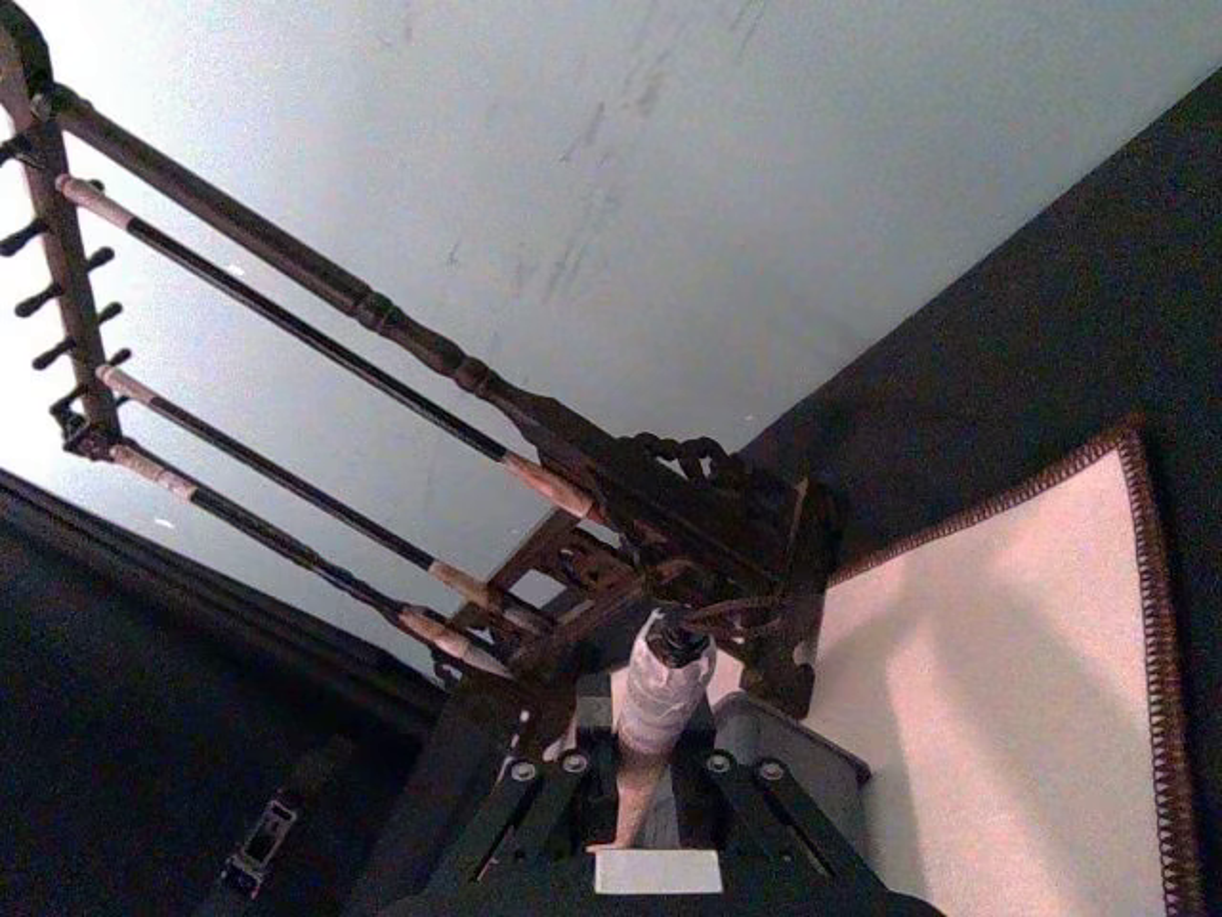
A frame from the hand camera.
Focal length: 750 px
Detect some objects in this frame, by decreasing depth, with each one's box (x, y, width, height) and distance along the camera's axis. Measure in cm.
- black strap with buckle: [193, 736, 160, 181]; 44.9 cm
- gray plastic container: [714, 692, 157, 164]; 20.9 cm
- white felt mat: [806, 434, 387, 483]; 19.9 cm

